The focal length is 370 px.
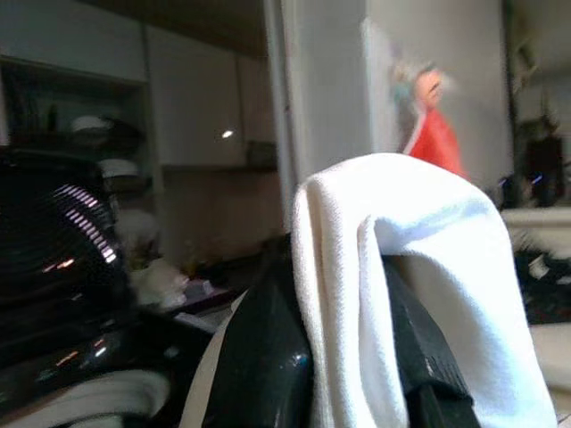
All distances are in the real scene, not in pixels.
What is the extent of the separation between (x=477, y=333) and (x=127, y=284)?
83.7 centimetres

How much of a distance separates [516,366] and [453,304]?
21 mm

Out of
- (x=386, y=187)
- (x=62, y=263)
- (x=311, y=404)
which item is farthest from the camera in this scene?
(x=62, y=263)

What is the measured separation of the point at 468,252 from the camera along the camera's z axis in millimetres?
95

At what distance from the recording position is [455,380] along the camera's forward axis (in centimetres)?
6.1

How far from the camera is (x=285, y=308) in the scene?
64 millimetres

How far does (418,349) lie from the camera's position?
0.061 meters

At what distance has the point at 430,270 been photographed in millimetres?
90

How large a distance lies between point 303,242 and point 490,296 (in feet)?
0.181

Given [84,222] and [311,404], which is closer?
[311,404]

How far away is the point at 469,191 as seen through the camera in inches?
3.96

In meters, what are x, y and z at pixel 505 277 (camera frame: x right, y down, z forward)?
(0.058, 0.017, 0.097)

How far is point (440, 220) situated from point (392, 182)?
1.6cm

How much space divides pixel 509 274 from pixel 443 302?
0.93 inches

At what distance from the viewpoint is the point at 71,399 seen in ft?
2.272

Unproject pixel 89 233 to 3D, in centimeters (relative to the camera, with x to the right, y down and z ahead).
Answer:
(-42.1, 4.2, 76.5)

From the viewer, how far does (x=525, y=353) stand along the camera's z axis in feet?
0.297

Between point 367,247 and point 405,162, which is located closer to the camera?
point 367,247

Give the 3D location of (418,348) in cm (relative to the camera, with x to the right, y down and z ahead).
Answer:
(2.2, 2.3, 6.1)

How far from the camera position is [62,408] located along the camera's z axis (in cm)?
67.0

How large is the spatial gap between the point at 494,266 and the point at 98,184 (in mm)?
877

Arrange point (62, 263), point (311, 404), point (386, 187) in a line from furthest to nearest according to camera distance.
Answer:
1. point (62, 263)
2. point (386, 187)
3. point (311, 404)
